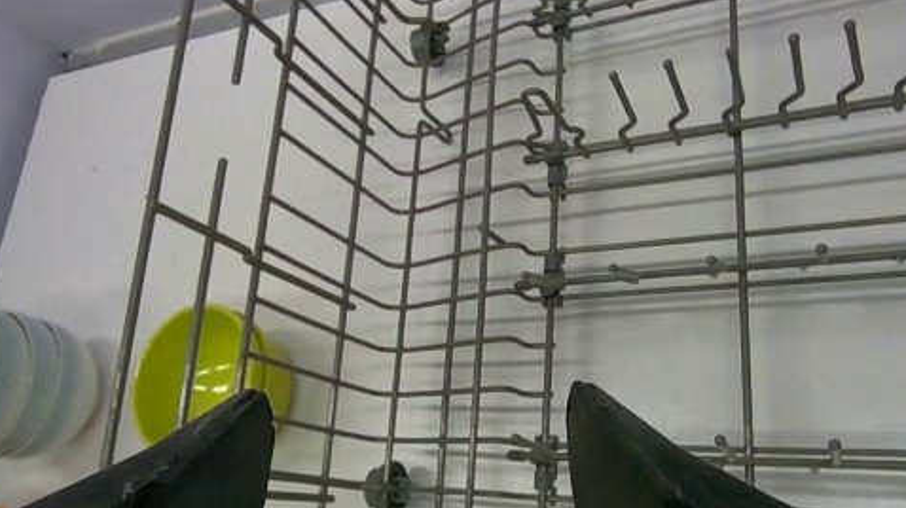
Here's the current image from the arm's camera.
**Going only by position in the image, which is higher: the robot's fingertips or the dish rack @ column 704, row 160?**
the dish rack @ column 704, row 160

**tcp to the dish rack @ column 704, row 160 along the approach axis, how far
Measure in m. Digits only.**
0.271

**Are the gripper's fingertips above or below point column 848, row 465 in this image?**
above

